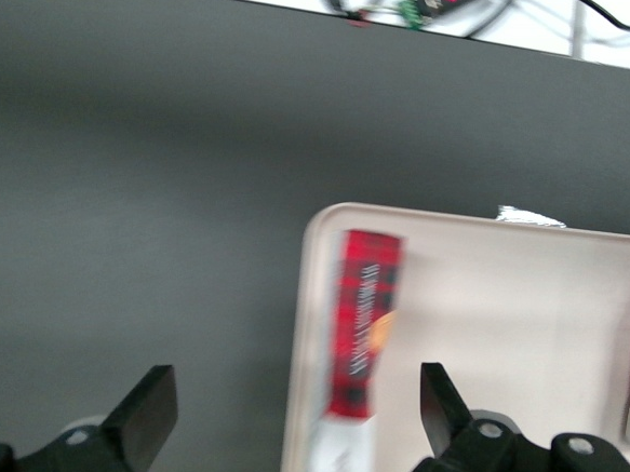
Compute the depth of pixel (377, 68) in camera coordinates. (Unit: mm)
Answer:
385 mm
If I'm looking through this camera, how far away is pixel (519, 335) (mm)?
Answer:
388 mm
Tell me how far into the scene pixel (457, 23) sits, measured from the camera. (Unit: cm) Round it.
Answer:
42 cm
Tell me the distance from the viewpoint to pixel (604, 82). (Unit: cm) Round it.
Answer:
41 cm
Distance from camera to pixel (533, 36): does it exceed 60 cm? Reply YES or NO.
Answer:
NO
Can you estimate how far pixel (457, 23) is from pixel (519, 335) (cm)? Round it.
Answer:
31 cm
